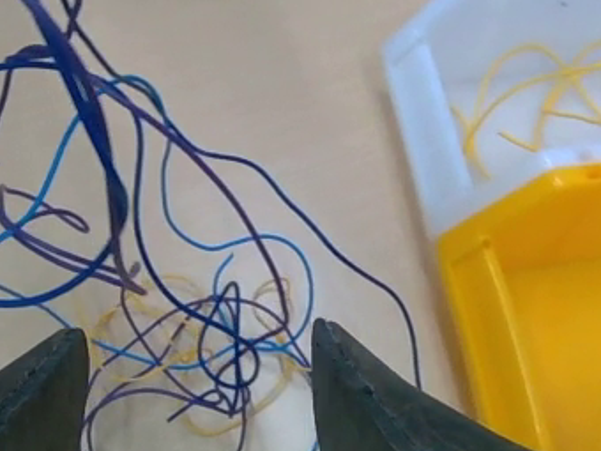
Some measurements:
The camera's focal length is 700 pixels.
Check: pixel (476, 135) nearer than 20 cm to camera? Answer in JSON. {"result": false}
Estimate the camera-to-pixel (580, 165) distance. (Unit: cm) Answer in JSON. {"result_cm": 29.8}
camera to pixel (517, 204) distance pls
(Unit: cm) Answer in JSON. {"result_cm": 30.4}
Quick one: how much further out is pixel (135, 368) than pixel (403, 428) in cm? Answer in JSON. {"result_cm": 25.0}
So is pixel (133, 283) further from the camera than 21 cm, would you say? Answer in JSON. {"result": true}
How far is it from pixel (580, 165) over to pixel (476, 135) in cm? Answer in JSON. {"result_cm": 10.4}
